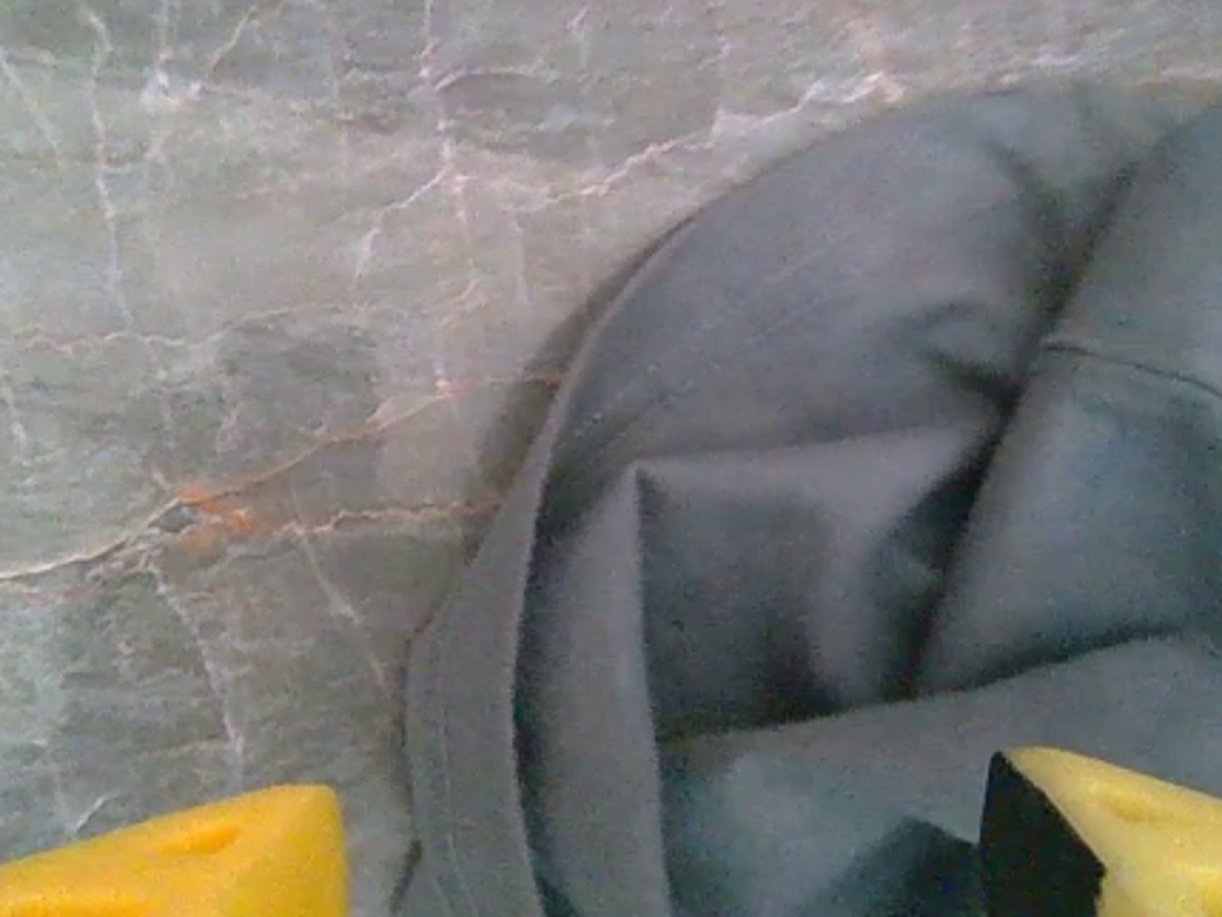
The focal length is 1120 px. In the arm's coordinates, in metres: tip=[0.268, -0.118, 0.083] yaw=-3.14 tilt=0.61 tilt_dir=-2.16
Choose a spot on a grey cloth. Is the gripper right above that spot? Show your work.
Grey cloth: at (1075, 420)
Where the gripper would land: (530, 699)
Error right in the image ≈ 0.082 m
Error up in the image ≈ 0.033 m
Image right, in the arm's axes = (cos(yaw), sin(yaw)) = (cos(-3.14), sin(-3.14)) = (-1.000, -0.002)
Image up, in the arm's axes = (-sin(yaw), cos(yaw)) = (0.002, -1.000)
Move = error right × image right + error up × image up = 0.082 × (-1.000, -0.002) + 0.033 × (0.002, -1.000) = (-0.082, -0.033) m
Goal = tip + move = (0.268, -0.118) + (-0.082, -0.033) = (0.186, -0.151) m
Length of the move = √((-0.082)² + (-0.033)²) = 0.088 m
Lined up (within 0.02 m)? 0.088 ≥ 0.02, so no
